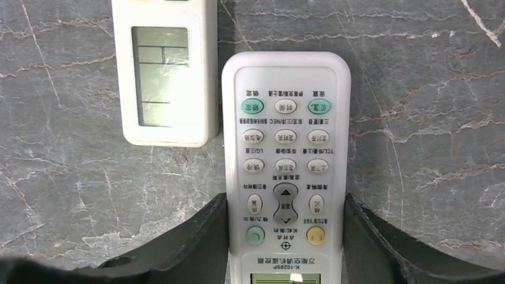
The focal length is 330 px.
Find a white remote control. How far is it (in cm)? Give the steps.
Position in the image: (286, 87)
Edges: (227, 197), (344, 197)
Apparent span = 344 - 227 = 117 px
Actual span ≈ 4.7 cm
Distance = focal length * actual span / apparent span = 330 * 4.7 / 117 = 13.3 cm
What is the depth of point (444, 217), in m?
0.156
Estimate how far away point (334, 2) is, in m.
0.134
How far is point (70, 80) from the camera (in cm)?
14.5
